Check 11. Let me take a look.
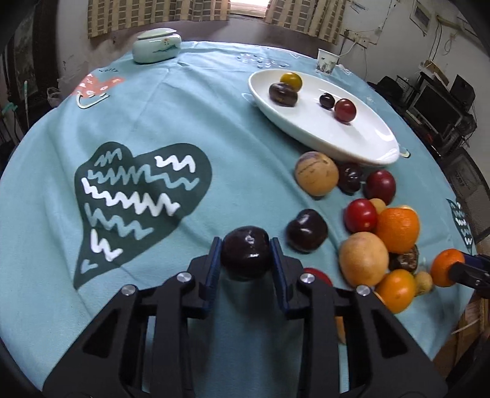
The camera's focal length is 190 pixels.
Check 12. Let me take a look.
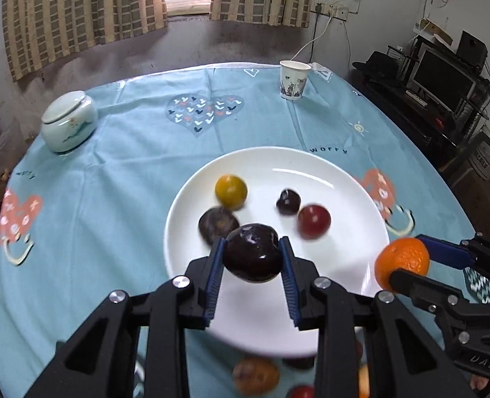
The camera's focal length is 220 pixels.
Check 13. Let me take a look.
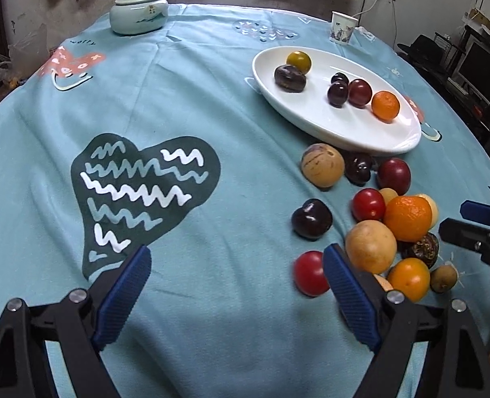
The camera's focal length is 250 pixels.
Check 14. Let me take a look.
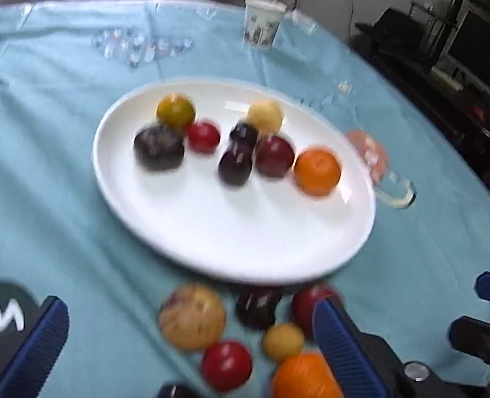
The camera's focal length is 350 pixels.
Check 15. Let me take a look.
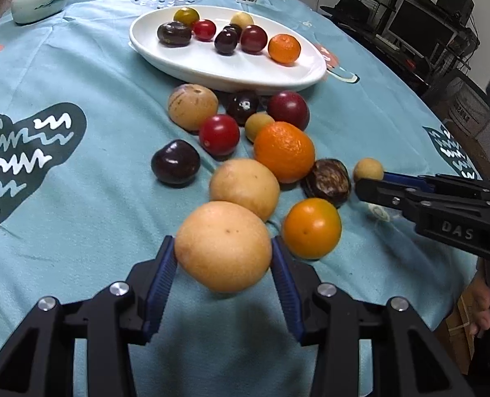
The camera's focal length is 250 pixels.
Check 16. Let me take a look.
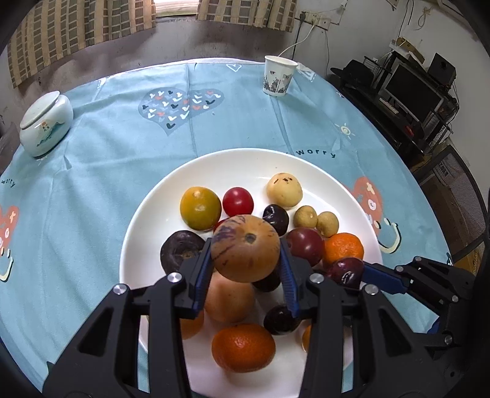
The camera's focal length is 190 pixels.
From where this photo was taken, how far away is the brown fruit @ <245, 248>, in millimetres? 96
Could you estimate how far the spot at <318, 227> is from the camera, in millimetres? 186
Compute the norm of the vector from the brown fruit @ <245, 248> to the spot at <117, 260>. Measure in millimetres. 143
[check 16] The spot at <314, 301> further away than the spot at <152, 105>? No.
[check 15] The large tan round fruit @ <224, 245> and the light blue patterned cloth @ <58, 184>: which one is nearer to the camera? large tan round fruit
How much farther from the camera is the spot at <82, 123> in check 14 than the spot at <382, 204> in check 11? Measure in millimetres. 177
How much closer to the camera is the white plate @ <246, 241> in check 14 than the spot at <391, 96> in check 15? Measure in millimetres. 87
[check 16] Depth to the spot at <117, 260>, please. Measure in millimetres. 148
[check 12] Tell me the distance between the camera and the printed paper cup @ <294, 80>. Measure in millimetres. 415
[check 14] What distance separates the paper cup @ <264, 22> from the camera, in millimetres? 546
